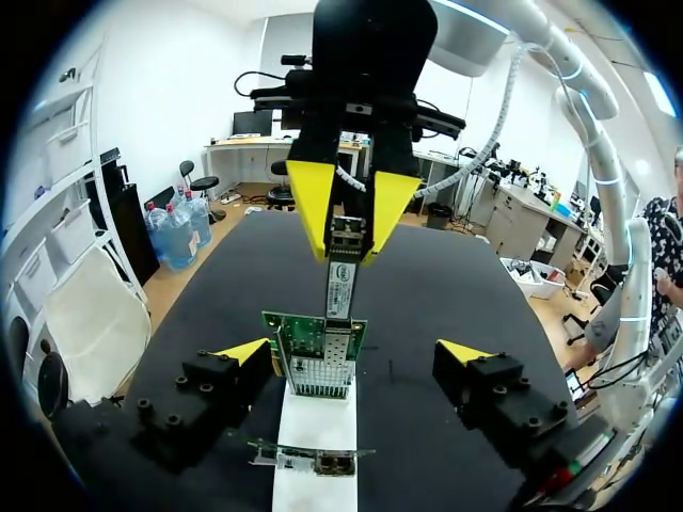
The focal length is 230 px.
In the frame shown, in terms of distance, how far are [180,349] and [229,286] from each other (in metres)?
0.140

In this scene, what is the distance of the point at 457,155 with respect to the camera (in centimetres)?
223.5

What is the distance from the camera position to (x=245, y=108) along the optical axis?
2.489 metres

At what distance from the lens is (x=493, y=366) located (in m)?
0.067

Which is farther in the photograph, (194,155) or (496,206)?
(194,155)

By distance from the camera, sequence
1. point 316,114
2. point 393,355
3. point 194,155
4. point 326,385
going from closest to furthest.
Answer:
point 316,114 < point 326,385 < point 393,355 < point 194,155

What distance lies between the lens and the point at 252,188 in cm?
280.6

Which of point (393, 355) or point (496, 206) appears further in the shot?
point (496, 206)

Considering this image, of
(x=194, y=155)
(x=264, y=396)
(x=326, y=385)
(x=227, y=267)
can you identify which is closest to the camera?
(x=326, y=385)

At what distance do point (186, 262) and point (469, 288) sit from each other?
71.37 inches

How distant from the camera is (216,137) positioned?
2117mm

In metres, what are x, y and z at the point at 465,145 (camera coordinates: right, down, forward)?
(1.455, -1.474, 2.331)

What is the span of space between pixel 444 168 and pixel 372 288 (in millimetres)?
2553

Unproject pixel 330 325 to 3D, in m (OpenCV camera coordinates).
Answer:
(-0.013, 0.039, 0.132)

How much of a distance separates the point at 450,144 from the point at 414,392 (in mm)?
2923

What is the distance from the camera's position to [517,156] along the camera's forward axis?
7.182 feet

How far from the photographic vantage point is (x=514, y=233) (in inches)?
58.57

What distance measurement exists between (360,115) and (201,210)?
183.7cm

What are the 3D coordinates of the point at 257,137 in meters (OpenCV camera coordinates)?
(-1.210, -1.591, 2.387)

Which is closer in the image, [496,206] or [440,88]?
[496,206]

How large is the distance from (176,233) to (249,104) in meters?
2.544

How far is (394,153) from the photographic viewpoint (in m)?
0.126

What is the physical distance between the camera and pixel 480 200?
2.043 meters
